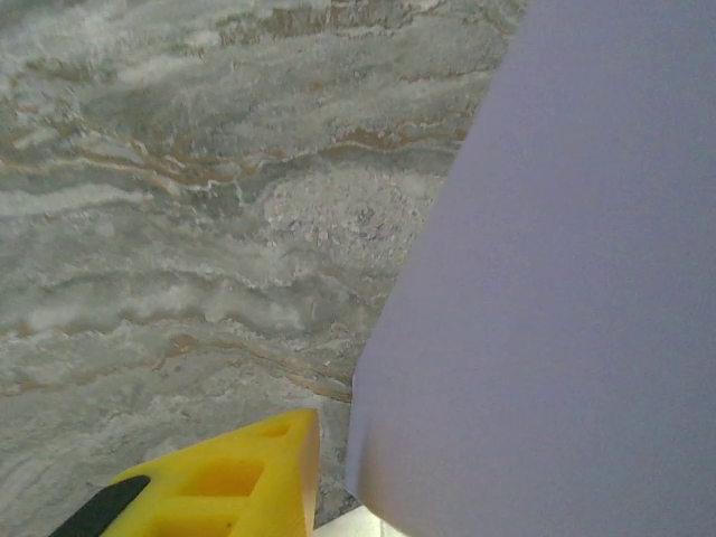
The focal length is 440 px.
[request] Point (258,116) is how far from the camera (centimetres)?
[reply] 20.2 cm
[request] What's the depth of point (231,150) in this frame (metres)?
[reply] 0.190 m
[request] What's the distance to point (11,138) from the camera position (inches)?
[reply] 7.1 in
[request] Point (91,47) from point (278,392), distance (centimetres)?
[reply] 19.3 cm
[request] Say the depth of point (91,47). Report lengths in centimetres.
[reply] 21.1 cm
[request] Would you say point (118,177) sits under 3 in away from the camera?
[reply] no
